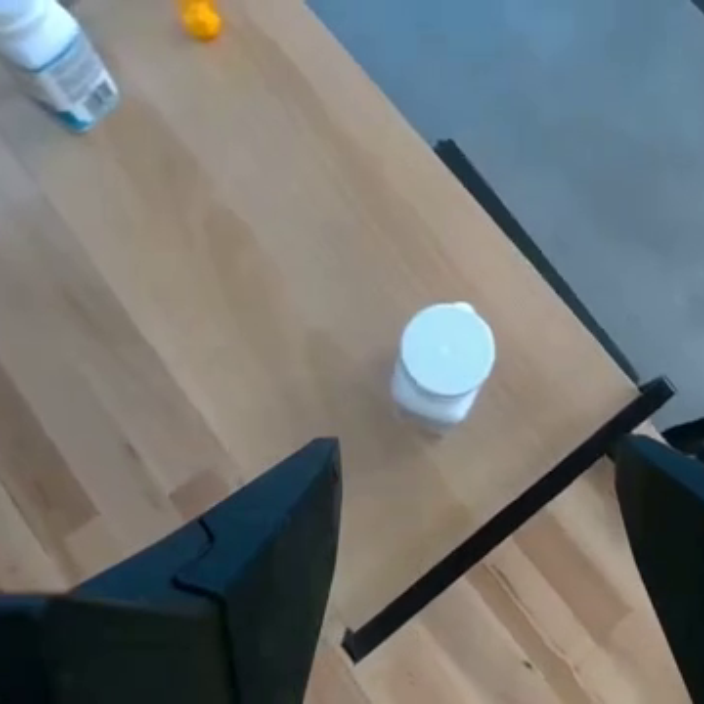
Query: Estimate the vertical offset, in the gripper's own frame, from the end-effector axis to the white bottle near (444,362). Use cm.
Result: 3.8 down
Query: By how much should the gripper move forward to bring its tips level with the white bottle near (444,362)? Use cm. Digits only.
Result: 14.4
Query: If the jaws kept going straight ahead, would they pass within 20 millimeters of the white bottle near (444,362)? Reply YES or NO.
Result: NO
